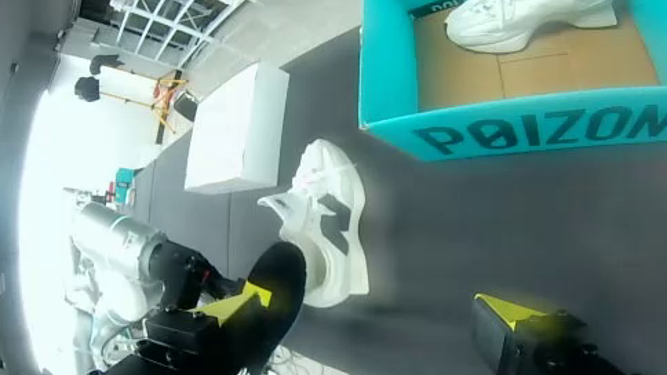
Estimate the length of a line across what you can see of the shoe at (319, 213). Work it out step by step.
True size ≈ 23.1 cm
Edges: (298, 168), (358, 294)
Apparent size = √((358 − 298)² + (294 − 168)²) = 140 px
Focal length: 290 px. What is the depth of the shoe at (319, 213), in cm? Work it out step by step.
Depth = focal length × true size ÷ apparent size = 290 × 23.1 ÷ 140 = 47.9 cm
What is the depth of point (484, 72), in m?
0.389
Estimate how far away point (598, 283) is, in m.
0.271
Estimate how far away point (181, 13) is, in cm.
270.9
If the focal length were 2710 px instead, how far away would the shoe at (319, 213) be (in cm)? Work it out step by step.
Depth = focal length × true size ÷ apparent size = 2710 × 23.1 ÷ 140 = 447.2 cm
